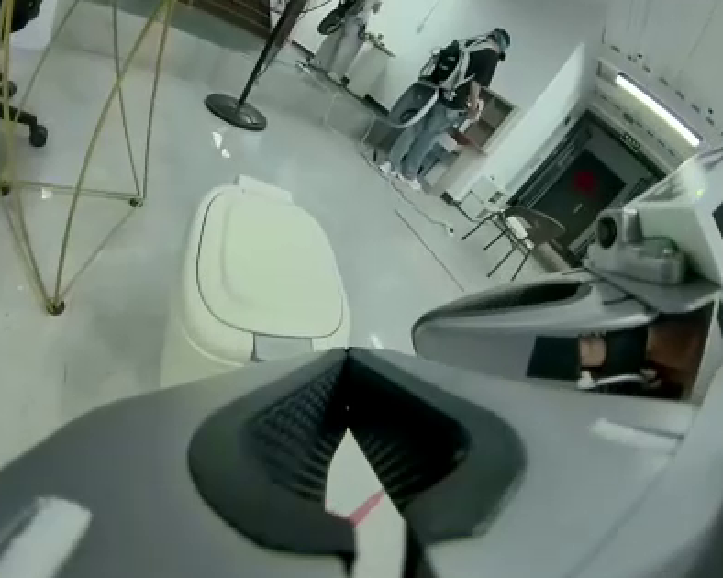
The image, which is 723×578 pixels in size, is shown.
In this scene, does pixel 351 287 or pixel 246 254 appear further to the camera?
pixel 351 287

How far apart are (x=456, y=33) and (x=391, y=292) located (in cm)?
350.1

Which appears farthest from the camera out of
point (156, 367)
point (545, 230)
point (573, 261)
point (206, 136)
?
point (573, 261)

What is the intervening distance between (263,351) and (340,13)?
404.9cm

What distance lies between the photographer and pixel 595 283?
0.126 meters

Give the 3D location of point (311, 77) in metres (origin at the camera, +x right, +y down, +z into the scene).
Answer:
(-0.498, -2.056, 2.172)

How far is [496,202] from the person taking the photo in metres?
3.079

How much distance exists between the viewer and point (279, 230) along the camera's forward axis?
14.76 inches

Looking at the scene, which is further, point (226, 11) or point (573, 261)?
point (573, 261)

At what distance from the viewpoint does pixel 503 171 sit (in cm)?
330.8

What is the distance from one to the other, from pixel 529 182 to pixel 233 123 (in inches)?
226.63

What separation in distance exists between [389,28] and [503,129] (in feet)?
7.939

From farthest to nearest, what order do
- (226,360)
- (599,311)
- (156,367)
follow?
(156,367) → (226,360) → (599,311)

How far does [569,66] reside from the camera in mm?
1991

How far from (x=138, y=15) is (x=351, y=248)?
185.8cm

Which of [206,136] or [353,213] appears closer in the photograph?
[206,136]

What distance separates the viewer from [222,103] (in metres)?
1.294

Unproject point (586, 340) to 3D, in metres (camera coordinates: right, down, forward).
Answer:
(0.092, 0.026, 0.101)

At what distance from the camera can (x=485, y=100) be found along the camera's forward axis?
7.910ft

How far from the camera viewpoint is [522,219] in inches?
82.23

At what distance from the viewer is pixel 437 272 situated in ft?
5.402

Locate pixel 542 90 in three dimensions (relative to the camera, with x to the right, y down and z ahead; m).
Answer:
(1.957, -1.937, 2.110)

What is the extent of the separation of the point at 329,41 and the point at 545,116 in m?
3.028
